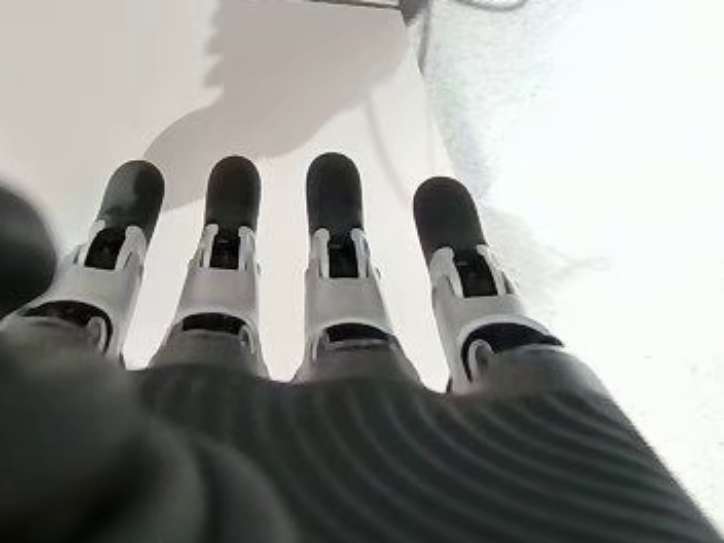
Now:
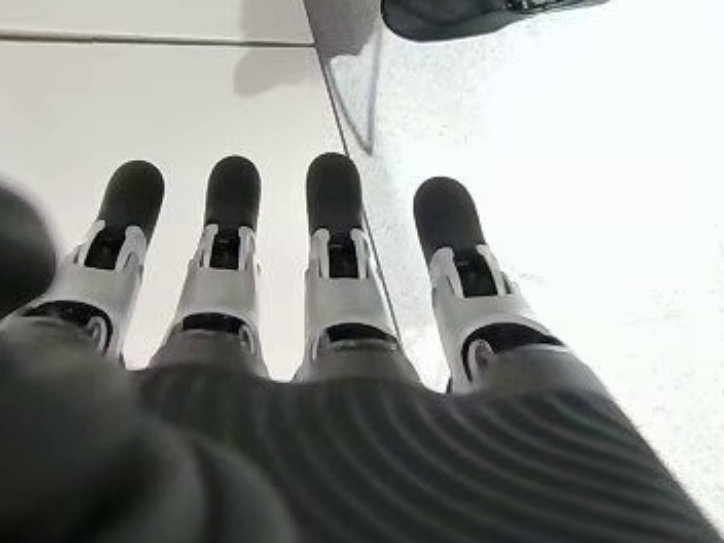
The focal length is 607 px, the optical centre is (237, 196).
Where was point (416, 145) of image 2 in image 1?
[506, 108]
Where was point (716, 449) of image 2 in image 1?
out of view
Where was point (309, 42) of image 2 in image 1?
[391, 2]
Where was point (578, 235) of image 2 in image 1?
[691, 194]
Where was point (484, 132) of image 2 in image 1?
[581, 91]
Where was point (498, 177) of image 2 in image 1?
[599, 138]
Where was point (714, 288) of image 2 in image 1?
out of view
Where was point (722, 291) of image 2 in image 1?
out of view
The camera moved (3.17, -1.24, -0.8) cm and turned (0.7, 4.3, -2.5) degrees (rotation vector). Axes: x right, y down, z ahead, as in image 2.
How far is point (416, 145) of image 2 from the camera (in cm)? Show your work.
In image 1: (506, 108)
Lens distortion: small
Without the rotation = (506, 108) rotated by (-0.7, -4.3, 2.5) degrees = (456, 129)
Disparity in x = 456 - 416 = 40 px
Pixels from centre = 456 - 237 = 219 px
Depth = (focal length × move right - pixels from centre × move ahead) / disparity = (607 × 3.17 - 219 × (-0.8)) / 40 = (1924.19 - (-175.2)) / 40 = 2099.39 / 40 = 52.5 cm
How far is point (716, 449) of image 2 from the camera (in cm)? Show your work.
In image 1: out of view, so can't triangulate
Depth ≈ 47.7 cm
